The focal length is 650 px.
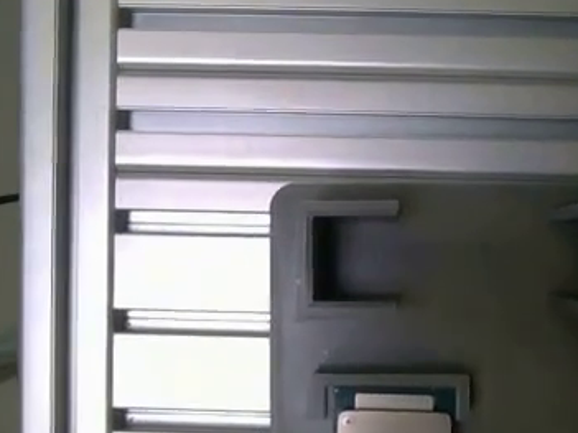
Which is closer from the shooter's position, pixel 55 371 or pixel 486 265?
pixel 486 265

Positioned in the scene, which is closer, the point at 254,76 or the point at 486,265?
the point at 486,265

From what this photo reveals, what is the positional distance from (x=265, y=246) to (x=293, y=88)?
63mm

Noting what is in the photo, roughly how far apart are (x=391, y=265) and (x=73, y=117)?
13.9cm

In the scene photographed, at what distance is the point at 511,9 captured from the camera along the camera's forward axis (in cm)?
25.2

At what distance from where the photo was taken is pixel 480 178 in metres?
0.251

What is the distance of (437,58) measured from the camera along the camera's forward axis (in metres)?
0.254

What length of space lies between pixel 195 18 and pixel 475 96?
11.3cm

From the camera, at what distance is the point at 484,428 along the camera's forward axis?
0.238m

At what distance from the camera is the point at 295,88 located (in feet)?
0.854

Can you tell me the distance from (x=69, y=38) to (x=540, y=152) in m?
0.192

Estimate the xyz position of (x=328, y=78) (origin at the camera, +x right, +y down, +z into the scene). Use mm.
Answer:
(16, -54, 259)

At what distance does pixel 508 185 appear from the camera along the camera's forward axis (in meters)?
0.244

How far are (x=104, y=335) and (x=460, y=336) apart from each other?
0.140 metres

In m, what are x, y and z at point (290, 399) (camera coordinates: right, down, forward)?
(0.001, 0.070, 0.247)

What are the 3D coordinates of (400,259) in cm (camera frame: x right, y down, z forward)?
(4.3, 1.6, 24.6)

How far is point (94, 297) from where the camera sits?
265 mm

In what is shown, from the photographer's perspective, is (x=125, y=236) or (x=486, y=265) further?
(x=125, y=236)

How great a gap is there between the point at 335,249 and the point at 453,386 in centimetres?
6.8

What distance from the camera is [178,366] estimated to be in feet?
0.854

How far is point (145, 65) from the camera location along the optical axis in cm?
26.9
